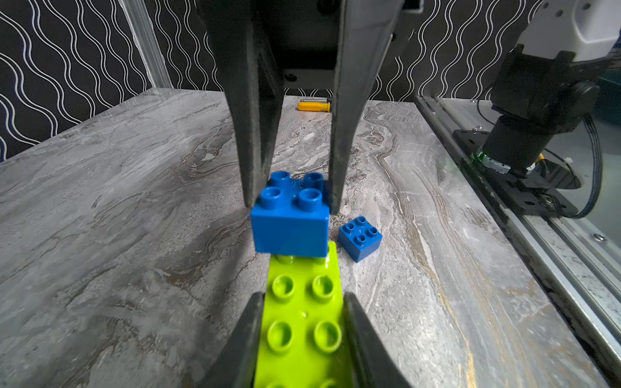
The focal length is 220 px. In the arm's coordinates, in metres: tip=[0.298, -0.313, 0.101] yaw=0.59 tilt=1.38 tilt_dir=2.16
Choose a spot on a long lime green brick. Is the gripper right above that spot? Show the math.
Long lime green brick: pixel (305, 359)
Where the gripper would land: (306, 306)
Offset right in the picture: about -0.001 m
Offset up in the picture: about -0.022 m
Picture right, in the arm's axes = (cos(yaw), sin(yaw)) = (cos(0.59), sin(0.59)) = (0.831, 0.556)
Picture up, in the arm's axes = (-sin(yaw), cos(yaw)) = (-0.556, 0.831)
Move = offset right * picture right + offset up * picture up = -0.001 * (0.831, 0.556) + (-0.022) * (-0.556, 0.831) = (0.011, -0.019) m
Target = tip + move = (0.298, -0.313) + (0.011, -0.019) = (0.309, -0.332) m
Distance to move = sqrt(0.011^2 + (-0.019)^2) = 0.022 m
Lined up (within 0.02 m)? 0.022 >= 0.02, so no
